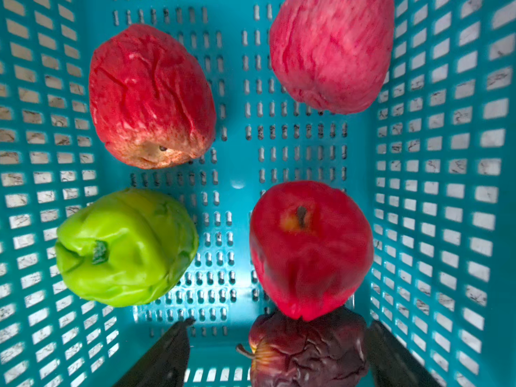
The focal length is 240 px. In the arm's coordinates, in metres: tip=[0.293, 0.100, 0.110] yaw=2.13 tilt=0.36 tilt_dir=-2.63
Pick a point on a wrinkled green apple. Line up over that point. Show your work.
Wrinkled green apple: pixel (124, 247)
Spot straight below the gripper: (278, 310)
Gap right in the image ≈ -0.085 m
Gap up in the image ≈ 0.025 m
Image right, in the arm's axes = (cos(yaw), sin(yaw)) = (cos(2.13), sin(2.13)) = (-0.531, 0.848)
Image up, in the arm's axes = (-sin(yaw), cos(yaw)) = (-0.848, -0.531)
Move = gap right × image right + gap up × image up = -0.085 × (-0.531, 0.848) + 0.025 × (-0.848, -0.531) = (0.024, -0.085) m
Goal = tip + move = (0.293, 0.100) + (0.024, -0.085) = (0.317, 0.015) m
Distance to move = √(0.024² + (-0.085)²) = 0.088 m
Lined up already (within 0.02 m)? 0.088 ≥ 0.02, so no
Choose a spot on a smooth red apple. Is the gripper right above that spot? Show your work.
Smooth red apple: pixel (309, 251)
Spot straight below the gripper: (278, 310)
Gap right in the image ≈ 0.015 m
Gap up in the image ≈ 0.027 m
Image right, in the arm's axes = (cos(yaw), sin(yaw)) = (cos(2.13), sin(2.13)) = (-0.531, 0.848)
Image up, in the arm's axes = (-sin(yaw), cos(yaw)) = (-0.848, -0.531)
Move = gap right × image right + gap up × image up = 0.015 × (-0.531, 0.848) + 0.027 × (-0.848, -0.531) = (-0.031, -0.002) m
Goal = tip + move = (0.293, 0.100) + (-0.031, -0.002) = (0.262, 0.098) m
Distance to move = √((-0.031)² + (-0.002)²) = 0.031 m
Lined up (within 0.02 m)? 0.031 ≥ 0.02, so no
